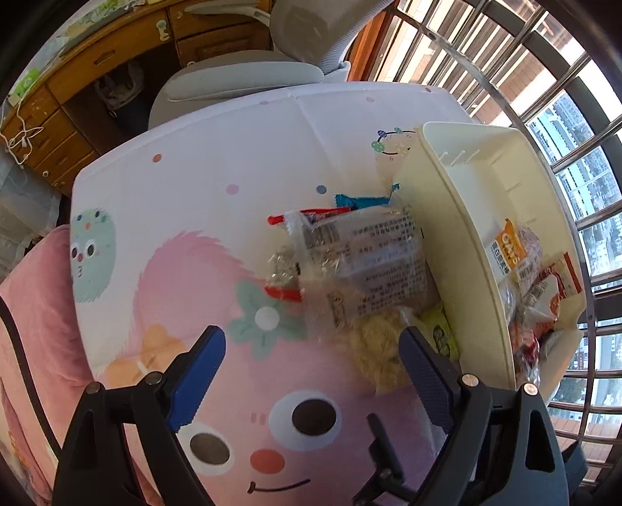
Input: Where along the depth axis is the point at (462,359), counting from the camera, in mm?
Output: about 201mm
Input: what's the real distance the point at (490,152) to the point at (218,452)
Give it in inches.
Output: about 20.3in
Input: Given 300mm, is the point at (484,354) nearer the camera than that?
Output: yes
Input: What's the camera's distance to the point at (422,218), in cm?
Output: about 21.5cm
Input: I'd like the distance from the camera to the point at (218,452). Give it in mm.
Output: about 162mm
